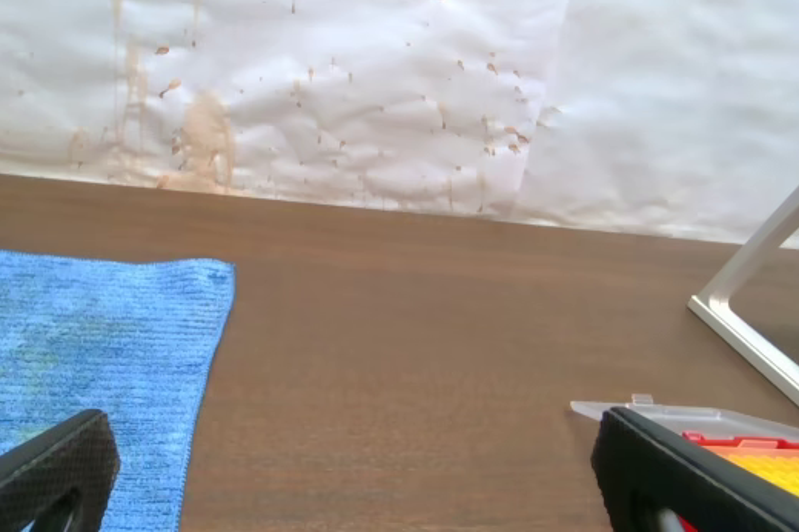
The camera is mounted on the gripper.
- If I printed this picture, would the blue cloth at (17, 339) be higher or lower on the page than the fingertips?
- higher
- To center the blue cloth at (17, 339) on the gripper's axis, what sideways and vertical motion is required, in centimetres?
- left: 24.2 centimeters; down: 13.3 centimeters
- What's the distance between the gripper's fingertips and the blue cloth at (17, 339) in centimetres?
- 34.0 centimeters
